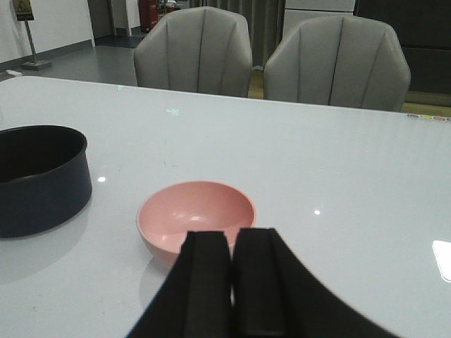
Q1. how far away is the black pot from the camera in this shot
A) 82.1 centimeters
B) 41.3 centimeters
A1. B

